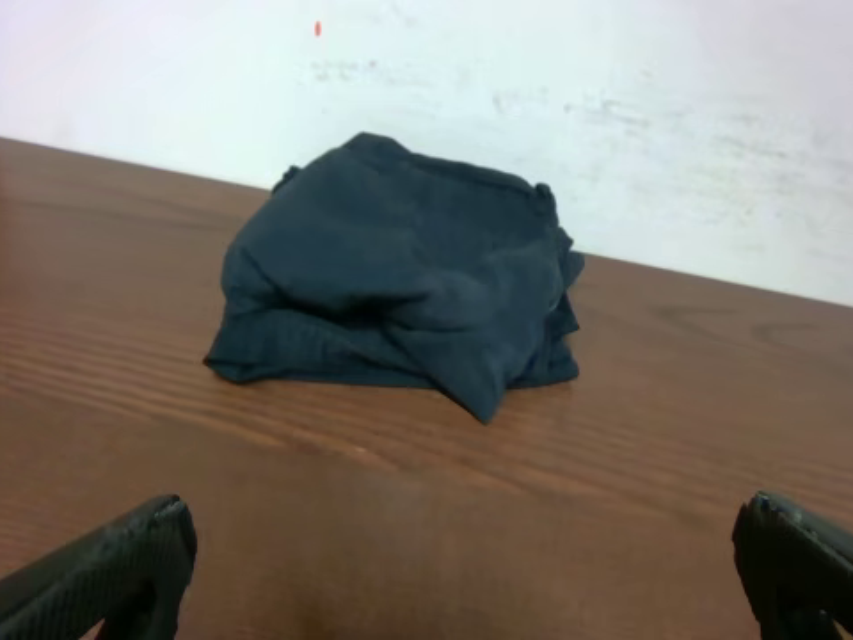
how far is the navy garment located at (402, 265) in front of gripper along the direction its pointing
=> 10.6 in
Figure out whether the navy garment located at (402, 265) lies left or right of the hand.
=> Left
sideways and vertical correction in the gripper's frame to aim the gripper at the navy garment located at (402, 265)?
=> 1.6 in to the left and 2.2 in down
